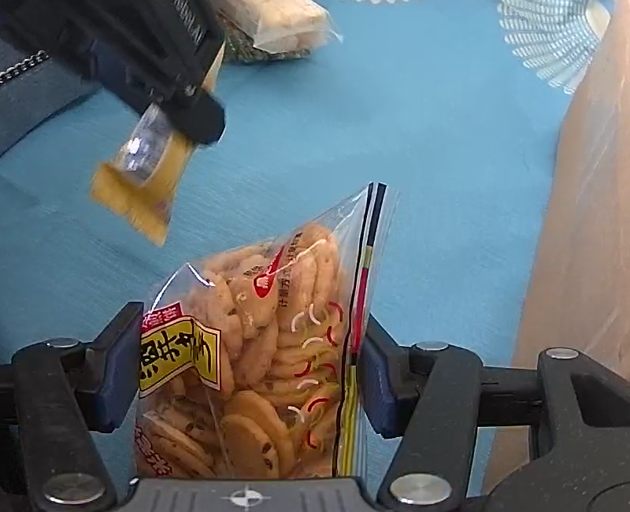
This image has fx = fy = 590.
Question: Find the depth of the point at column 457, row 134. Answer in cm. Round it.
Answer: 38 cm

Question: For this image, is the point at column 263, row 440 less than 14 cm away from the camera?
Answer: yes

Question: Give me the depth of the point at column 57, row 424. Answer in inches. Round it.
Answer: 3 in

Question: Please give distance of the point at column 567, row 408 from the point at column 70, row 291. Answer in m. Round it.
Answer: 0.21 m

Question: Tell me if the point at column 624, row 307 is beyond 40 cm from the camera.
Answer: no

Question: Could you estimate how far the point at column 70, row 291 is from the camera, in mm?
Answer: 239 mm

